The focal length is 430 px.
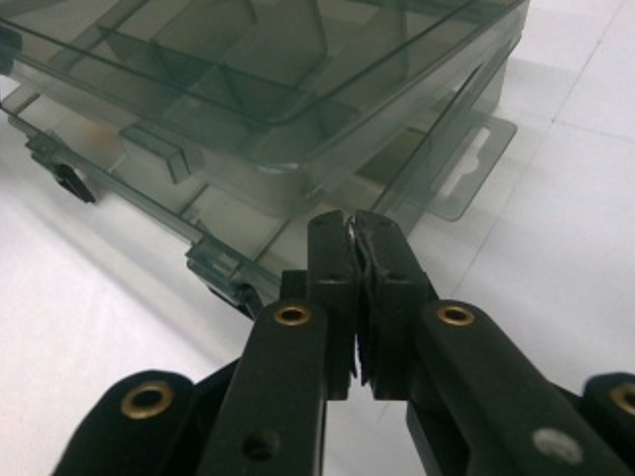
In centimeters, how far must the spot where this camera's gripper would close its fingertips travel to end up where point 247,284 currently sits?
4.0

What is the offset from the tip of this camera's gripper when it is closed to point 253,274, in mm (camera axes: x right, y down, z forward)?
(-28, 5, 19)

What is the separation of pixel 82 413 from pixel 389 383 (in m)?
0.131

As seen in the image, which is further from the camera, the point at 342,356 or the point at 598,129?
the point at 598,129

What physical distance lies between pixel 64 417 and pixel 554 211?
195 millimetres

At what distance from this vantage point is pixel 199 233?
13.5cm

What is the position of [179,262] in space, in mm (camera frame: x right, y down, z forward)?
(-58, 11, 182)

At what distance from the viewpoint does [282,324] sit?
70 millimetres

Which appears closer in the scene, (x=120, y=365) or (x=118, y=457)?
(x=118, y=457)

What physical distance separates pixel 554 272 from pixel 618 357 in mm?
31

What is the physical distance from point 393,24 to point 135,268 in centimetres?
14.9

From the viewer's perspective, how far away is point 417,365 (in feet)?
0.245

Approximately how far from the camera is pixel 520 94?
0.188 m

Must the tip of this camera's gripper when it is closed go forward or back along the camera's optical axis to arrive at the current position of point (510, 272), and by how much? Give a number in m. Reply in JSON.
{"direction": "forward", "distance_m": 0.036}

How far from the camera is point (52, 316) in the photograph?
18.3cm

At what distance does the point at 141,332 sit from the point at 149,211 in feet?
0.165

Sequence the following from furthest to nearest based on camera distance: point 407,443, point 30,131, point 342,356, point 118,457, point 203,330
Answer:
point 30,131, point 203,330, point 407,443, point 342,356, point 118,457

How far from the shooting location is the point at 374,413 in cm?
13.5

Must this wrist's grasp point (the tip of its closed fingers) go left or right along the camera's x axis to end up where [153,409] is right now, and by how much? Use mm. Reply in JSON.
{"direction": "left", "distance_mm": 30}

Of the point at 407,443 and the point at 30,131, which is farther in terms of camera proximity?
the point at 30,131

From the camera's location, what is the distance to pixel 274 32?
0.193 meters

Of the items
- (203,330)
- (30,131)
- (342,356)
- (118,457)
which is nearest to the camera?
(118,457)

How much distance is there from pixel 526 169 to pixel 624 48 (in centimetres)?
8.0

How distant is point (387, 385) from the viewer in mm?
81

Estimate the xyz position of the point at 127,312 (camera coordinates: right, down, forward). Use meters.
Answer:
(-0.077, 0.030, 0.175)

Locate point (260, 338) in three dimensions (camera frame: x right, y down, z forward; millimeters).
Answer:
(-9, 16, 67)

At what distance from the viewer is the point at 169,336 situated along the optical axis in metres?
0.165
